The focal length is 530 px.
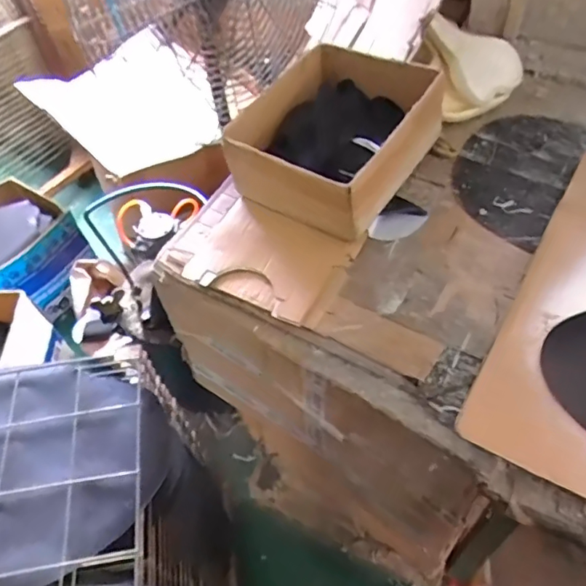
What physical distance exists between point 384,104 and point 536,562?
3.497ft

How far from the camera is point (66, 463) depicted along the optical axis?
0.763 meters

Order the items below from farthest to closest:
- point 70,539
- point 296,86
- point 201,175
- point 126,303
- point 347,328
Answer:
point 201,175 > point 126,303 > point 296,86 > point 347,328 > point 70,539

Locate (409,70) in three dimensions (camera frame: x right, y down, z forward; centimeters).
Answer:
(21.8, -41.5, 99.9)

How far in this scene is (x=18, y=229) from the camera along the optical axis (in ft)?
6.102

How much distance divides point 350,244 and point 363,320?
0.139 metres

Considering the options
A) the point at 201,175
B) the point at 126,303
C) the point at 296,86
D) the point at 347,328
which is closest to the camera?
the point at 347,328

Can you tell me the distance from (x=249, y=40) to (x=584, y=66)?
73.4 centimetres

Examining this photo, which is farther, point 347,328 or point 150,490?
point 347,328

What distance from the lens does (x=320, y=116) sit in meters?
1.029

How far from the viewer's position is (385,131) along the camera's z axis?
108.2 cm

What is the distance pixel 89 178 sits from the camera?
2542 mm

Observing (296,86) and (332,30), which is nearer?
(296,86)

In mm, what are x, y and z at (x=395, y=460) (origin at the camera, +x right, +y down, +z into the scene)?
(164, 269, 858)

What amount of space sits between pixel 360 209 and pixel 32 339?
4.032 ft

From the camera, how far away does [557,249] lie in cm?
84.7

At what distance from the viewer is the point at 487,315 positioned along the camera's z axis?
2.794 ft

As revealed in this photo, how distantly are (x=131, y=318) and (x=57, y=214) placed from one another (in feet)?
2.558

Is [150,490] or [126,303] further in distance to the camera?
[126,303]

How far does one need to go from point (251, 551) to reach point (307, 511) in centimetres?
20.5

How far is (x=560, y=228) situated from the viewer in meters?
0.866

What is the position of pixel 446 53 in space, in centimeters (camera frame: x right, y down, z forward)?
(31.4, -49.2, 109.7)

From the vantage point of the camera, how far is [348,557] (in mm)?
1344
